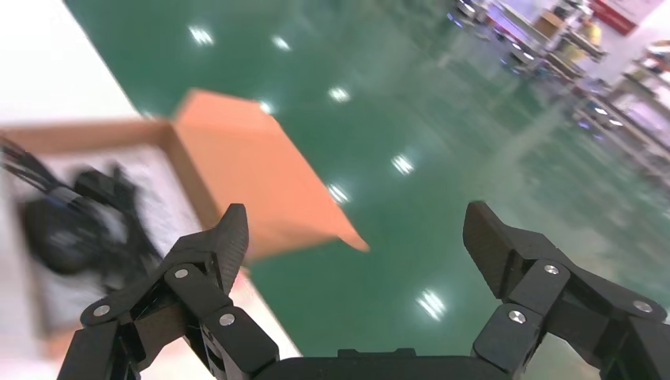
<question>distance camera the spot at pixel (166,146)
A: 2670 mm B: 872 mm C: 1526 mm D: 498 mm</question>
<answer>D</answer>
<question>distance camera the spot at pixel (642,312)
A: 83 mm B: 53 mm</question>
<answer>A</answer>
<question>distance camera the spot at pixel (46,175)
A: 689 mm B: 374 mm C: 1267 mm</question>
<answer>B</answer>
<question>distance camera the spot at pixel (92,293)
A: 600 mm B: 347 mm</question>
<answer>B</answer>
